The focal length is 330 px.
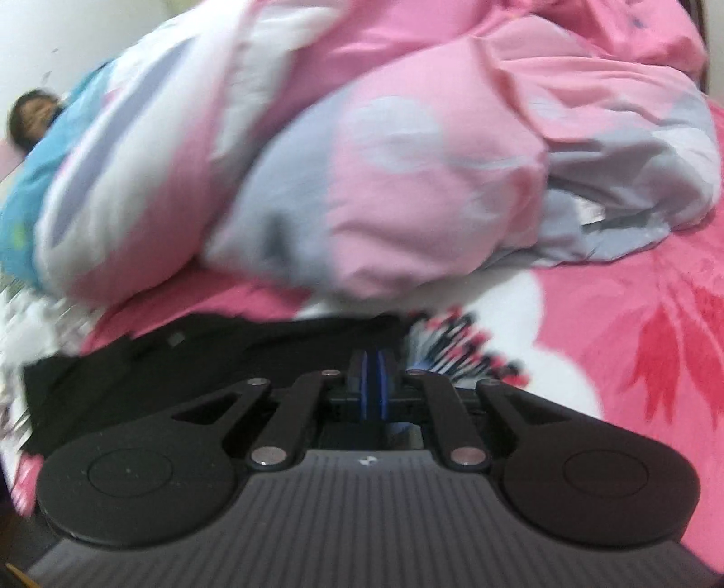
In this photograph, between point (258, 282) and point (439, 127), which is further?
point (258, 282)

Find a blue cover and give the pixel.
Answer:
[54, 160]

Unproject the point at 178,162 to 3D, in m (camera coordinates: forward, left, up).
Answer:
(0.240, 0.154, 0.097)

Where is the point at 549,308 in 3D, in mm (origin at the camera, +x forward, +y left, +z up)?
(199, -124, -20)

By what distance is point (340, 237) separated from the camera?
195 millimetres

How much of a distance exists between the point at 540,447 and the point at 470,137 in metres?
0.162

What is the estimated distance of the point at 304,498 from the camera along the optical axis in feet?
0.152

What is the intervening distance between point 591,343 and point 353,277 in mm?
156

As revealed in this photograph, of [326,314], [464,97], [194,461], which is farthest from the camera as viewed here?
[326,314]

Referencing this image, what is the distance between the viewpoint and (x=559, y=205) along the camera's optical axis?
199mm

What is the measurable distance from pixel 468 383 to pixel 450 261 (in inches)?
2.96

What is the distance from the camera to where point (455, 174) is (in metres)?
0.174

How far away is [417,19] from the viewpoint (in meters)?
0.256

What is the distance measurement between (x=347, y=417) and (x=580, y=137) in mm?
214

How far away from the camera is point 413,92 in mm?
182

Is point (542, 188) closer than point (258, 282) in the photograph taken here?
Yes

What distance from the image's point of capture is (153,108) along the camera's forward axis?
227 mm

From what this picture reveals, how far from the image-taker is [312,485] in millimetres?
50
